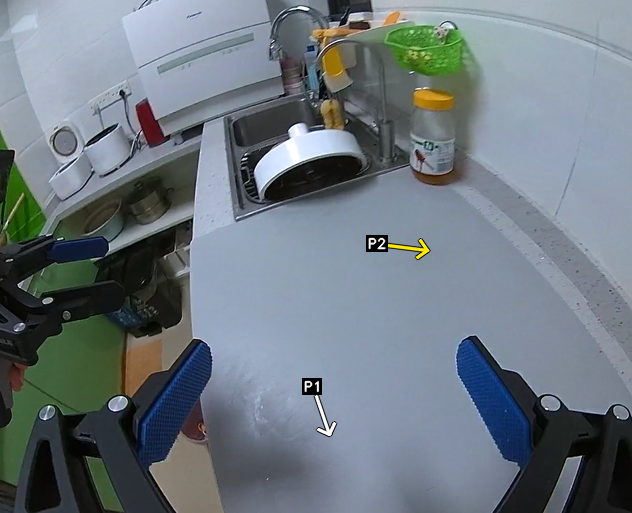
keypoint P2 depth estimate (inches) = 17
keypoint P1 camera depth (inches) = 11
